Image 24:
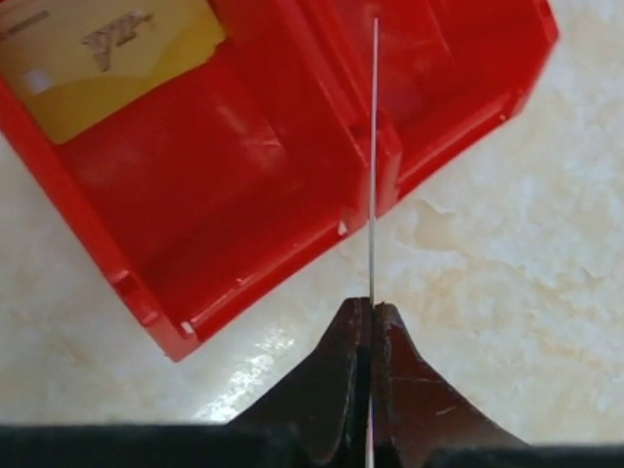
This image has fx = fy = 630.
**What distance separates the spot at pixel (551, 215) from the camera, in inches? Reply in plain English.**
Estimated at 16 in.

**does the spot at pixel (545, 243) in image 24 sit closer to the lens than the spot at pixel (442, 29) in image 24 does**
No

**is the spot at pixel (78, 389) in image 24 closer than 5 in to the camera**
No

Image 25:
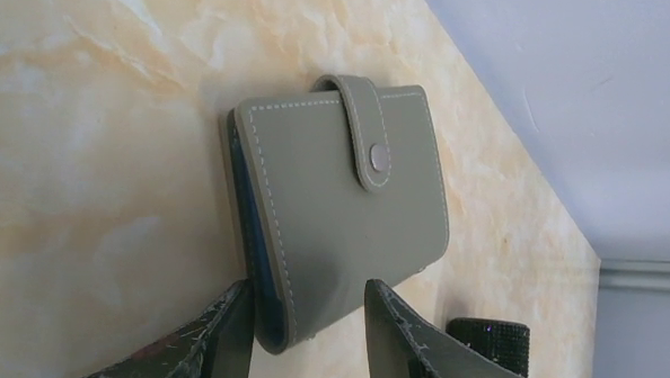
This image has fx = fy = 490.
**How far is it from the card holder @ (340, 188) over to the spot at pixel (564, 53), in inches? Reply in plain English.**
About 7 in.

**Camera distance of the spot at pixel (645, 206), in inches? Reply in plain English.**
17 in from the camera.

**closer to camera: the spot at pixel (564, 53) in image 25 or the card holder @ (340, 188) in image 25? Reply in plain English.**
The card holder @ (340, 188) in image 25 is in front.

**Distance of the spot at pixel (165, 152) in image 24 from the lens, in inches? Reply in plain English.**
Roughly 12 in from the viewpoint.

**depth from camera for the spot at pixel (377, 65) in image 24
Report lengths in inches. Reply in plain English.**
14 in from the camera.

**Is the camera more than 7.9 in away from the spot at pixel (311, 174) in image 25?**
No

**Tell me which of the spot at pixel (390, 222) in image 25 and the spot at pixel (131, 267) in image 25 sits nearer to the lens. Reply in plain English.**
The spot at pixel (131, 267) in image 25 is the nearer one.

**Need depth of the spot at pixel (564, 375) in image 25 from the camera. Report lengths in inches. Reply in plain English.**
Approximately 17 in.

